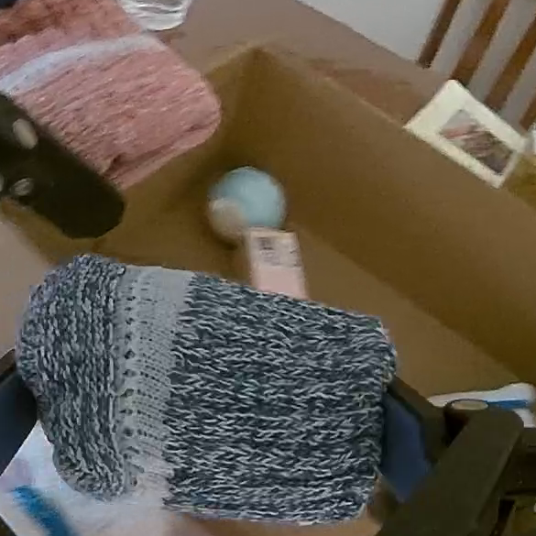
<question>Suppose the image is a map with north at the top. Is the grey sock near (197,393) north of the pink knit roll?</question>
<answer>no</answer>
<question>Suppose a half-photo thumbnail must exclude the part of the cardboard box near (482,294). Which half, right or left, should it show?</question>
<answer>left</answer>
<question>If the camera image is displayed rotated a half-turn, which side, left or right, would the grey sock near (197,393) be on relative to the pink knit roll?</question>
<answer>left</answer>
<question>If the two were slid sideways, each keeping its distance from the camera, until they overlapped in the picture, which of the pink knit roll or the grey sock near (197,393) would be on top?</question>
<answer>the grey sock</answer>
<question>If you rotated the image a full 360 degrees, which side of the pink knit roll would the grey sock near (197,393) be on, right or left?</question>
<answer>right</answer>
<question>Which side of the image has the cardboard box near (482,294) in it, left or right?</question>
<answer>right</answer>
